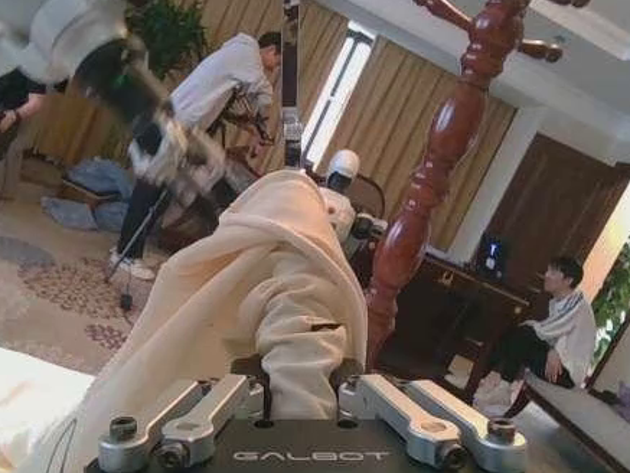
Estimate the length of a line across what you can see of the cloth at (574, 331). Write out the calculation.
Physical size ≈ 42.0 cm
Opposite edges: (549, 303), (593, 353)
Apparent size = √((593 - 549)² + (353 - 303)²) = 67 px
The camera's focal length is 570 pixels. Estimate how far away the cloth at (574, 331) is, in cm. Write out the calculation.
Distance = focal length × physical size / apparent size = 570 × 42.0 / 67 = 357.3 cm
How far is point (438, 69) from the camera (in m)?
4.978
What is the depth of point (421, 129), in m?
5.036
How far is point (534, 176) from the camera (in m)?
4.660
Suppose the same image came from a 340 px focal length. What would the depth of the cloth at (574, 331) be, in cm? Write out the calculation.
Distance = focal length × physical size / apparent size = 340 × 42.0 / 67 = 213.1 cm
